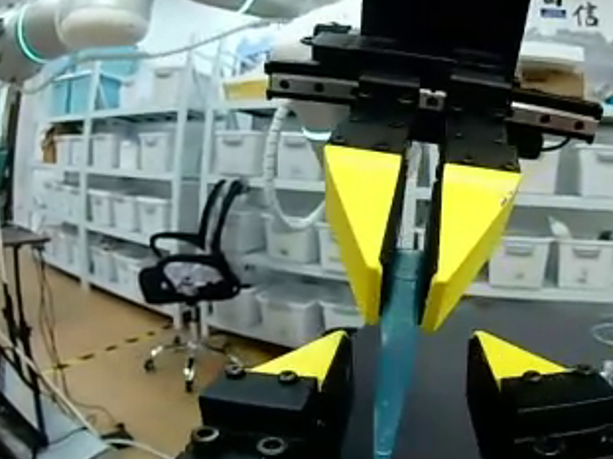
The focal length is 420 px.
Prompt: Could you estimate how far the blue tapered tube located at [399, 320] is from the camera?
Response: 0.087 m

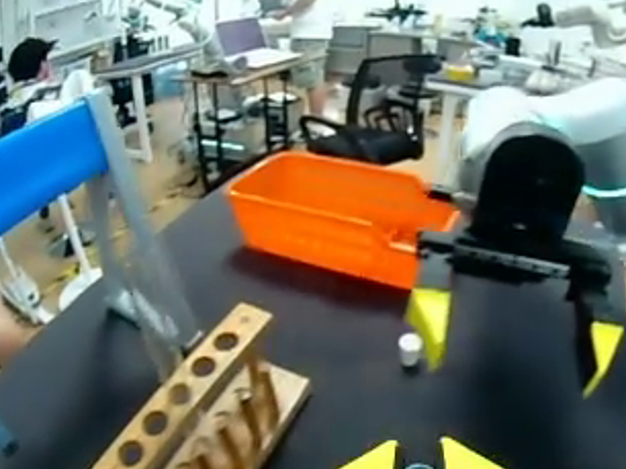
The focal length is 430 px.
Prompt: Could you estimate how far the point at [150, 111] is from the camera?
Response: 4.501 m

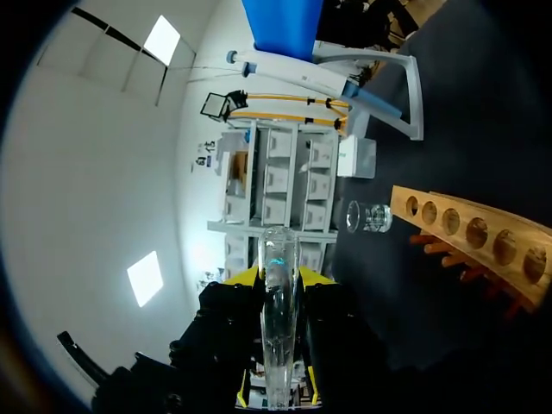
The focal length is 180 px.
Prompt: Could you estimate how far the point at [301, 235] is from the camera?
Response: 1.868 m

